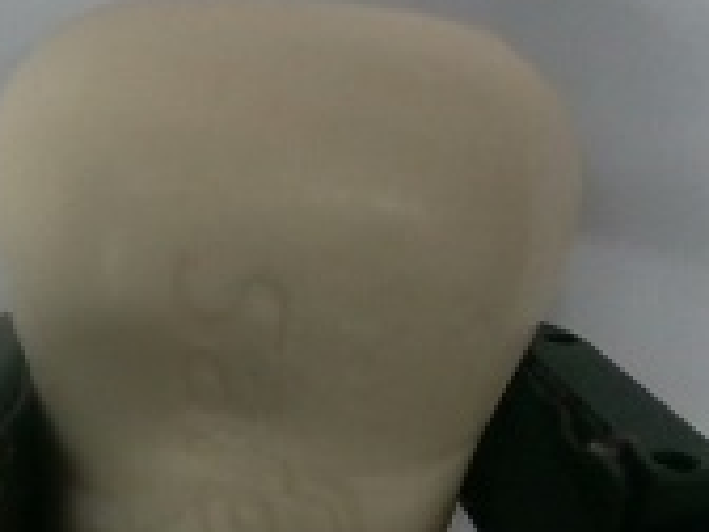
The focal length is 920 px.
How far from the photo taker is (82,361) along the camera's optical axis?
64 mm

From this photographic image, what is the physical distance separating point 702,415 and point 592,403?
0.152 feet

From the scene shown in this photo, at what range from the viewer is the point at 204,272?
6.2 centimetres

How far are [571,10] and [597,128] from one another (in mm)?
13

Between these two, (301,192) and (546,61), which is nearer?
(301,192)

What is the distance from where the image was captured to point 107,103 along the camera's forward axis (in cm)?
6.1

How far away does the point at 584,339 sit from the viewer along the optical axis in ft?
0.370

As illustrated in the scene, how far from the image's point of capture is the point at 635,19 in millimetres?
104

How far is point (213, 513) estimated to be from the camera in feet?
0.224

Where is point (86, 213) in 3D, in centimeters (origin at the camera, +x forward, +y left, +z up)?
(6.1, 1.8, 0.4)

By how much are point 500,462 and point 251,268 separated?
39 millimetres

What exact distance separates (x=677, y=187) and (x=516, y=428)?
39 millimetres

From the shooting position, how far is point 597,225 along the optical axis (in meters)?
0.110

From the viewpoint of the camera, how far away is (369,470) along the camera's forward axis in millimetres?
69

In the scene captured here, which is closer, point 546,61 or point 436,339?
point 436,339

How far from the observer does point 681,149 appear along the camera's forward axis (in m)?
0.109

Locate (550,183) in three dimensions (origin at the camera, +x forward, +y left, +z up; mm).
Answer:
(69, -13, 6)

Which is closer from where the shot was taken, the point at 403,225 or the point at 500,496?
the point at 403,225

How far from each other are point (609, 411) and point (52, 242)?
46 millimetres

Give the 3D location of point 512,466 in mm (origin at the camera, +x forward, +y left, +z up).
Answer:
(87, -14, -18)

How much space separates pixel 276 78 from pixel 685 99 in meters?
0.060
